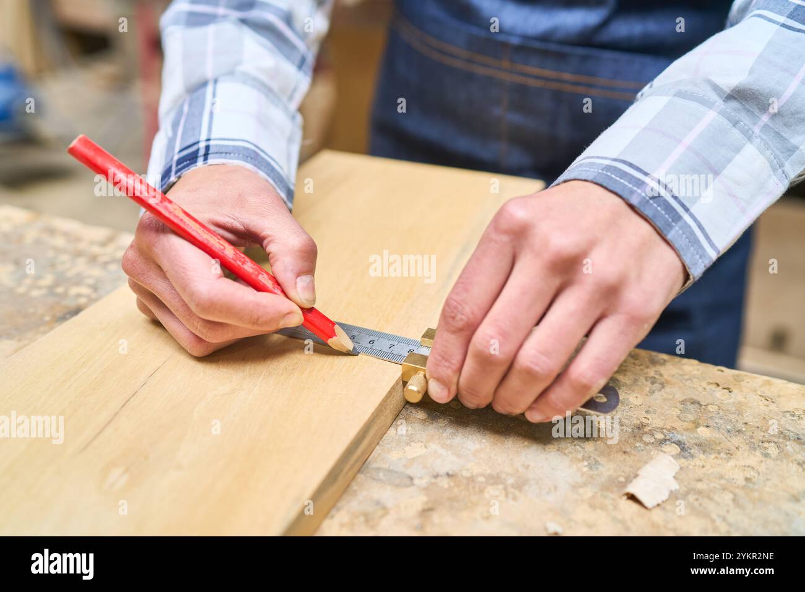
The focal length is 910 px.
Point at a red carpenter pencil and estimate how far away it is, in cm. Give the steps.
Pixel: (197, 233)
Edge pixels: (74, 141), (352, 347)
Apparent size = √((352 − 74)² + (347 − 141)²) = 346 px
Physical size ≈ 16.2 cm
Distance from the camera = focal length × physical size ÷ apparent size = 910 × 16.2 ÷ 346 = 42.6 cm
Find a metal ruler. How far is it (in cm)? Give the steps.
Pixel: (407, 347)
Edge pixels: (277, 332), (617, 402)
Apparent size = √((617 − 277)² + (402 − 332)²) = 347 px
Physical size ≈ 17.2 cm
Distance from the camera = focal length × physical size ÷ apparent size = 910 × 17.2 ÷ 347 = 45.1 cm
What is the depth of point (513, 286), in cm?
39.2
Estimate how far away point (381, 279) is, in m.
0.509
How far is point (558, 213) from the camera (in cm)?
39.3
